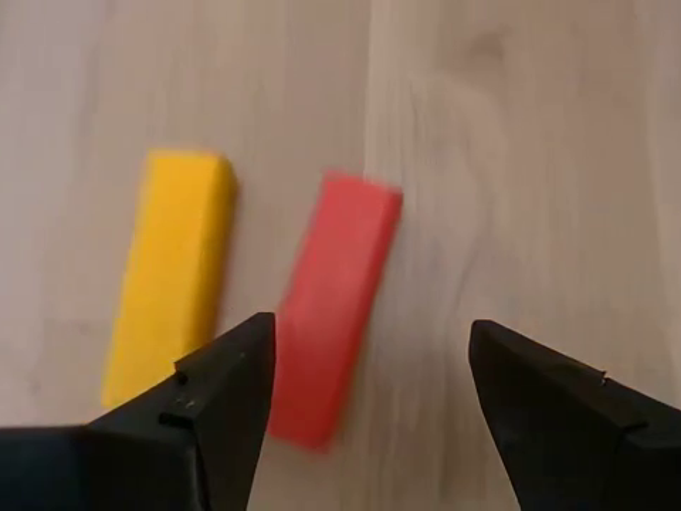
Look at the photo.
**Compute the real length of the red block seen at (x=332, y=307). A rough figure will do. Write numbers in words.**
Eight centimetres

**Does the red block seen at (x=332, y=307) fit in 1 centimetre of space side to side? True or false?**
False

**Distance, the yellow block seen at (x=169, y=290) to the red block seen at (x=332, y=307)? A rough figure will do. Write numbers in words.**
Five centimetres

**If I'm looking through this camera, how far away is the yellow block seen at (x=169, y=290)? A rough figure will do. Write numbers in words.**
Thirteen centimetres

